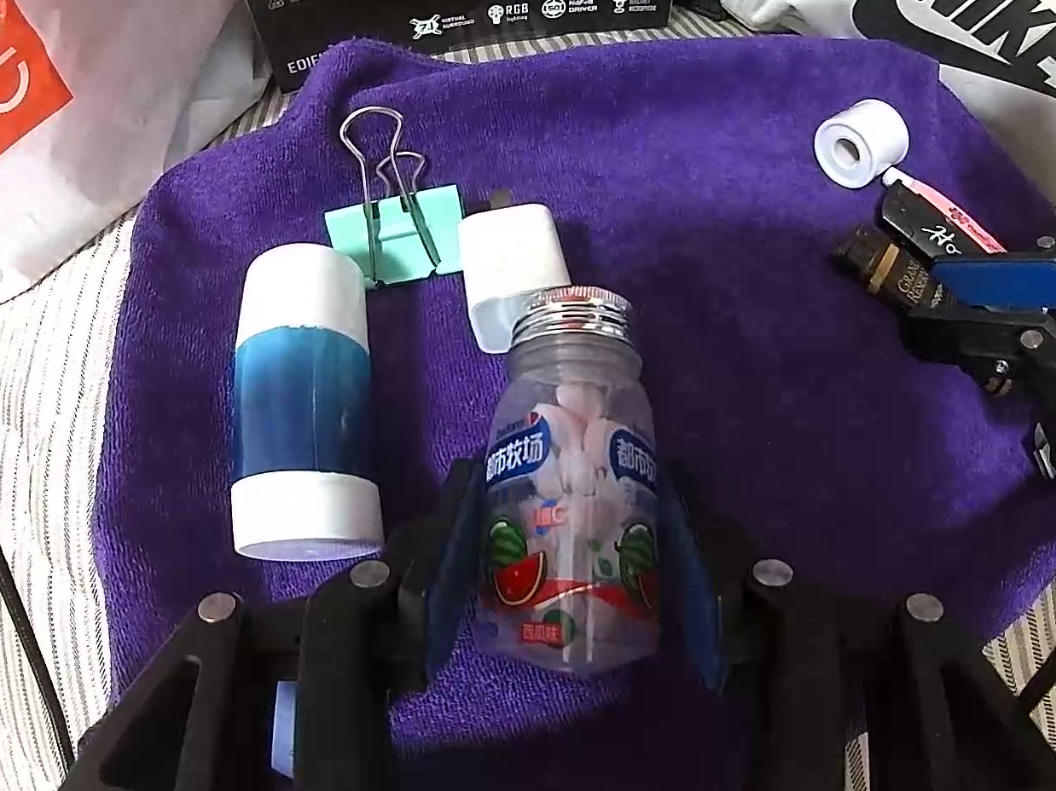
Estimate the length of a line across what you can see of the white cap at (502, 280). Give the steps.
Real size ≈ 2.5 cm
Endpoints: (465, 286), (567, 270)
Apparent size = sqrt((567 - 465)^2 + (286 - 270)^2) = 103 px
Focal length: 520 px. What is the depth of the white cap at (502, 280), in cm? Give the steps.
Distance = focal length * real size / apparent size = 520 * 2.5 / 103 = 12.6 cm
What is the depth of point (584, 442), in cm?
9.6
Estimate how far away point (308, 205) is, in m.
0.16
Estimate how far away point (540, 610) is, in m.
0.08
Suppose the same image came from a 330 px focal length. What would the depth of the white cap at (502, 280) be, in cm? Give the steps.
Distance = focal length * real size / apparent size = 330 * 2.5 / 103 = 8.0 cm
